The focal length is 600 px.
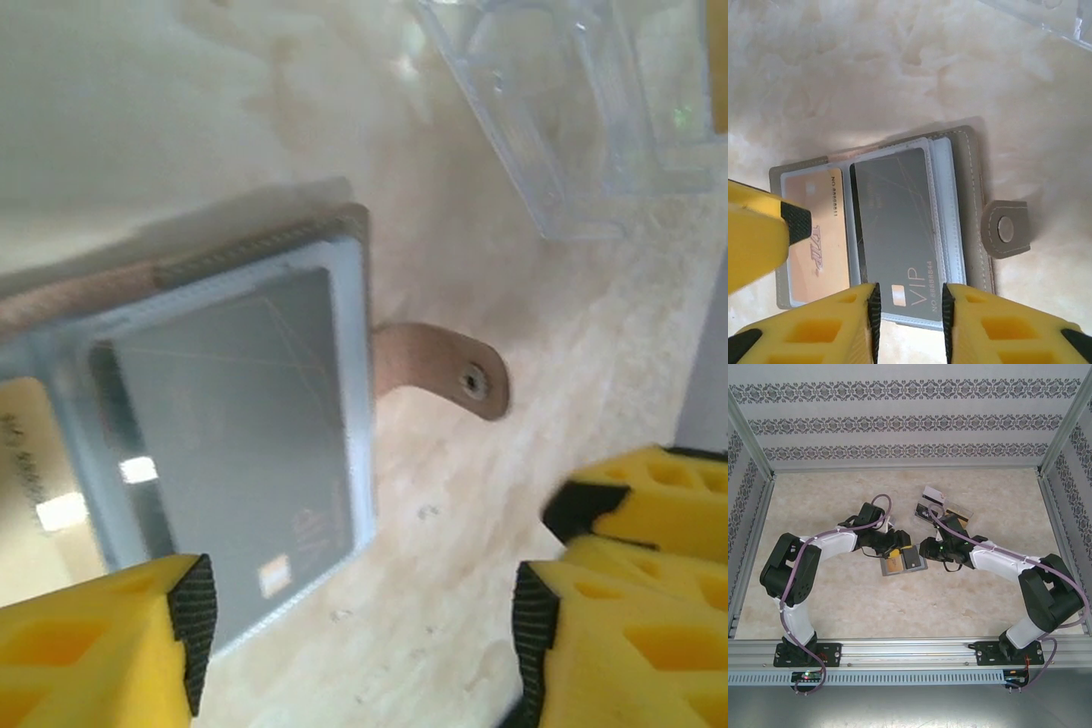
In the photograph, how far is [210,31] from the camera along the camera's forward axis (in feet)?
0.367

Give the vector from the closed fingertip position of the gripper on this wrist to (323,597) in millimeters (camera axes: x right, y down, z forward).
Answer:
(-13, 41, 100)

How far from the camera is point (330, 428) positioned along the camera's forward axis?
15.9cm

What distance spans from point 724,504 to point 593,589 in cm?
7.9

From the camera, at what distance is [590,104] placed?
9.46 inches

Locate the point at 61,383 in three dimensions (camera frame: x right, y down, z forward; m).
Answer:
(-0.050, 0.003, 0.098)

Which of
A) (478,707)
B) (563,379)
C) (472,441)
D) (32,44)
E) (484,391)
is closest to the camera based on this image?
(32,44)

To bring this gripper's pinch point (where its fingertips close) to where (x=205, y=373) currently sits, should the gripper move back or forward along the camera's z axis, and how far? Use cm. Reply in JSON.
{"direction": "forward", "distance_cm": 2.7}

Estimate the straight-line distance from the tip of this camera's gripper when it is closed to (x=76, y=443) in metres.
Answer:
0.055

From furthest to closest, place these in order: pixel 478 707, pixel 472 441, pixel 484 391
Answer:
pixel 478 707 → pixel 472 441 → pixel 484 391

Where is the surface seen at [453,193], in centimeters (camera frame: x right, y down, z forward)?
(2.8, -5.3, 18.7)

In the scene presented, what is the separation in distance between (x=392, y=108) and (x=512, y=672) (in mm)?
362

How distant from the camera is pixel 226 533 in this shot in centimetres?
13.8

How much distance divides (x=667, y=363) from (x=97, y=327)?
47.2 centimetres

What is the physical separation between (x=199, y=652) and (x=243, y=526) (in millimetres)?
56

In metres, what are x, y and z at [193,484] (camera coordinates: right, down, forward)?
(-0.036, 0.026, 0.126)

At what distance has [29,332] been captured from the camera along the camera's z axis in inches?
3.64

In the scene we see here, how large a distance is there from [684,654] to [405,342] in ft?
0.415

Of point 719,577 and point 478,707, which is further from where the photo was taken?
point 478,707

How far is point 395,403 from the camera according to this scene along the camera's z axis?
194 mm

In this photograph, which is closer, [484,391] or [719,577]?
[719,577]

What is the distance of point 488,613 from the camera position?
31.7 centimetres

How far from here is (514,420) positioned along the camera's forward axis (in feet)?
0.894

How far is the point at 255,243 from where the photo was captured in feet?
0.439

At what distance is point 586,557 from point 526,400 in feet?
0.529

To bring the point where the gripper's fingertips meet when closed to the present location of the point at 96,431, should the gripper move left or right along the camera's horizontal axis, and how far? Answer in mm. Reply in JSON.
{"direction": "left", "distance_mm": 48}

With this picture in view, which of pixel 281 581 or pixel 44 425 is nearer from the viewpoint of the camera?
pixel 44 425
